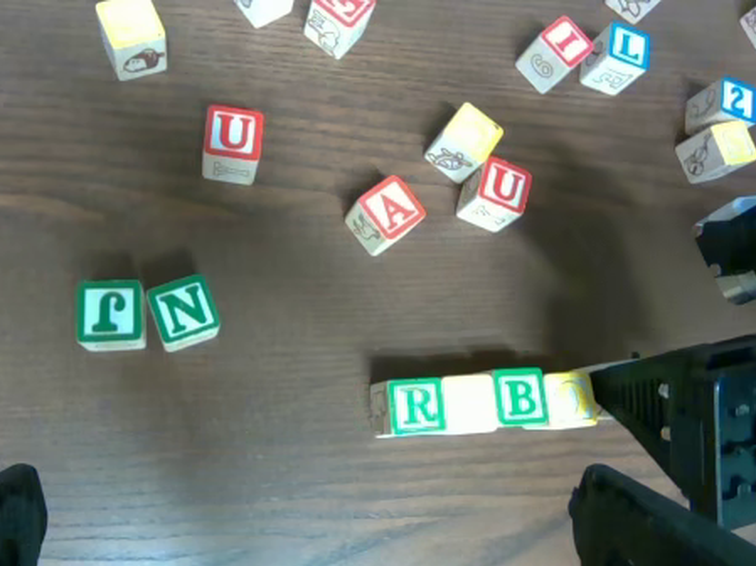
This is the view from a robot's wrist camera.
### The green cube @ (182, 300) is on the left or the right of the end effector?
left

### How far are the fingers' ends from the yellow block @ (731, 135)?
42.5cm

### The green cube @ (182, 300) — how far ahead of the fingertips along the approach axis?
17.1cm

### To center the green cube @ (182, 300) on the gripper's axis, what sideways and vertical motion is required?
5.9cm left / 4.5cm down

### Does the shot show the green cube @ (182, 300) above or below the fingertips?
above

